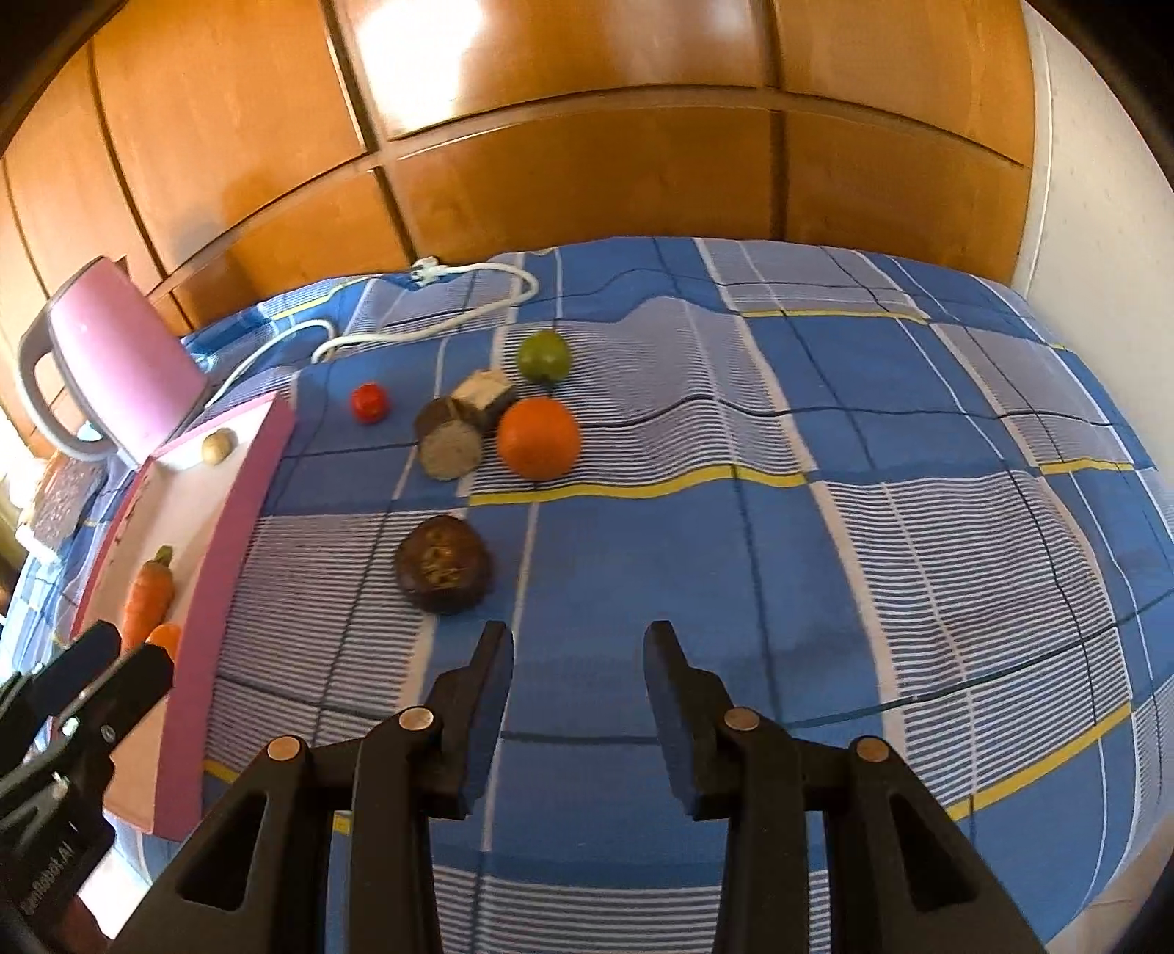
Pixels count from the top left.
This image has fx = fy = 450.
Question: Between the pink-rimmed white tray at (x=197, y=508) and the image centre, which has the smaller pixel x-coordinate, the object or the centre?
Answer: the object

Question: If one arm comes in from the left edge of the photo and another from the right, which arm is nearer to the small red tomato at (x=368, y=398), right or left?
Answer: left

